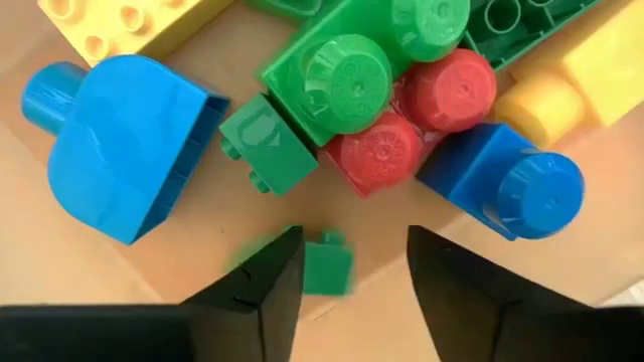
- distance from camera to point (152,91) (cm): 10.4
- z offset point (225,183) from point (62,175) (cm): 4.1
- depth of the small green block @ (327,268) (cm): 13.7
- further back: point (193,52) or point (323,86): point (193,52)
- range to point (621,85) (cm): 11.0
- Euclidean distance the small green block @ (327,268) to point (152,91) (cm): 9.3
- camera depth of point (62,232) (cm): 14.8
